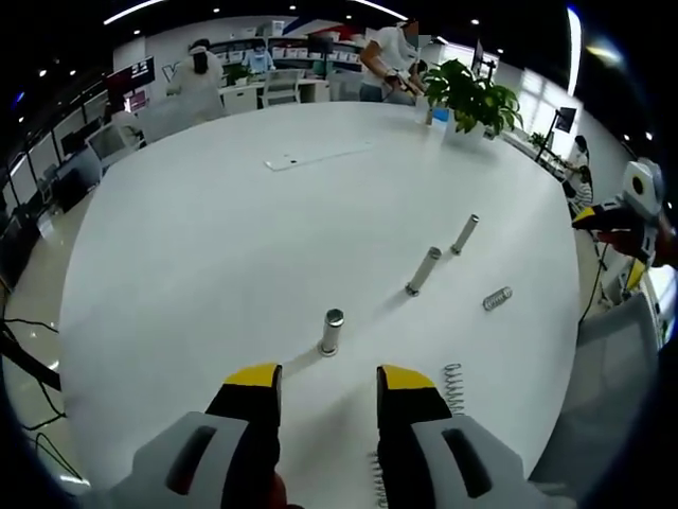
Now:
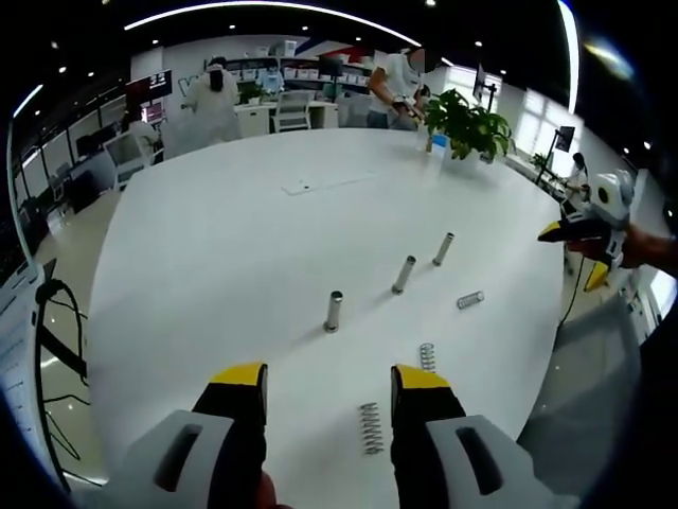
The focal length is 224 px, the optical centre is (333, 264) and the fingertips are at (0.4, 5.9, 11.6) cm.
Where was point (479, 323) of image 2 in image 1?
[507, 326]
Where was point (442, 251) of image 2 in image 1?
[463, 237]
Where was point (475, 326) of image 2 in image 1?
[503, 329]
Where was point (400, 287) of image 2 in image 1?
[417, 287]
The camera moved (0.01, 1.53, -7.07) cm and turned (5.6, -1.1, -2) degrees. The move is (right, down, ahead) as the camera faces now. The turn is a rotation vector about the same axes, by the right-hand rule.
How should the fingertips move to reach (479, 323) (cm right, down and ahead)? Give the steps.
Same point in image 1: (507, 326)
Lens distortion: too large to triangulate
Estimated depth ~ 25.5 cm
Right of the camera ~ 20.1 cm
Down from the camera ~ 8.1 cm
From the fingertips = (right, down, depth) - fingertips = (20.1, 8.1, 25.5) - (0.4, 5.9, 11.6) = (19.7, 2.2, 13.9) cm
Is that point where the fingertips would close? no
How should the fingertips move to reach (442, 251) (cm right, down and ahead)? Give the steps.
Same point in image 1: (463, 237)
Lens distortion: too large to triangulate
Estimated depth ~ 31.4 cm
Right of the camera ~ 16.6 cm
Down from the camera ~ -2.0 cm
From the fingertips = (right, down, depth) - fingertips = (16.6, -2.0, 31.4) - (0.4, 5.9, 11.6) = (16.2, -7.9, 19.8) cm
Is that point where the fingertips would close? no
